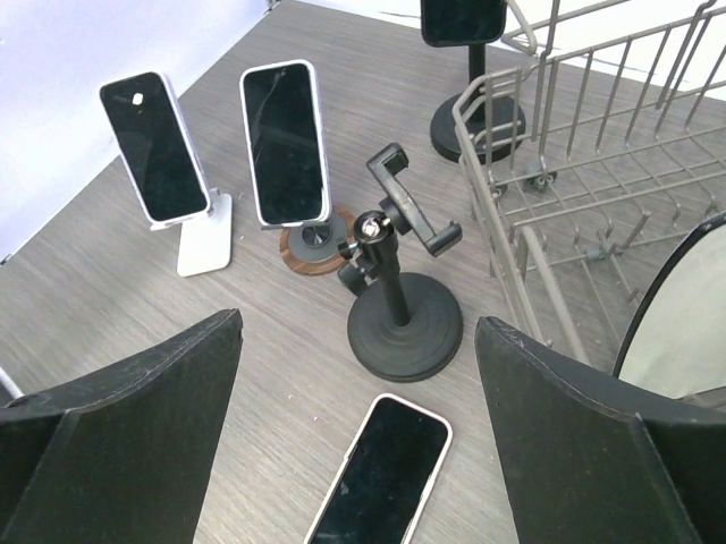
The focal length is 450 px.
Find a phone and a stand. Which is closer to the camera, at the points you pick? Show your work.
Phone: at (377, 498), depth ≈ 36.2 cm
Stand: at (445, 141), depth ≈ 52.4 cm
Comparison: 36.2 < 52.4
Closer to the camera: phone
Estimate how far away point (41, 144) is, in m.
0.638
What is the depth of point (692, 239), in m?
0.171
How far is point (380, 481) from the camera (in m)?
0.367
